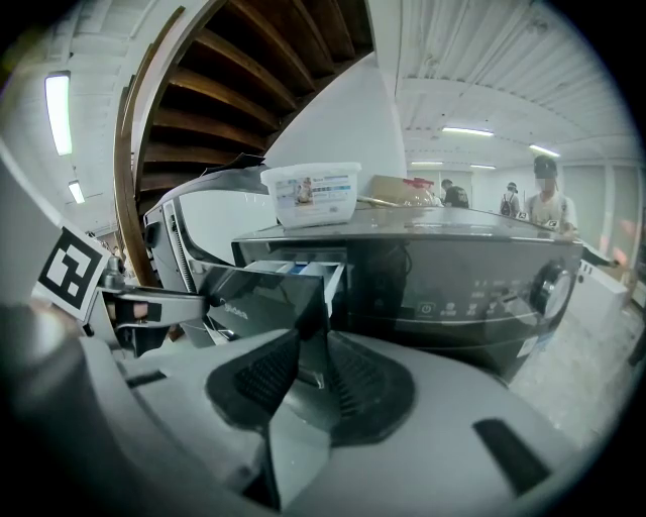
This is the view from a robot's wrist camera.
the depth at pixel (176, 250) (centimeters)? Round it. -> 45 cm
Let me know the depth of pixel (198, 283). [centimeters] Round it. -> 15 cm
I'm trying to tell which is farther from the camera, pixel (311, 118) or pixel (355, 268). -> Pixel (311, 118)
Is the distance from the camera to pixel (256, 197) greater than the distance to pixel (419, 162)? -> No
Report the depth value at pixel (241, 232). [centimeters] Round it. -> 45 cm
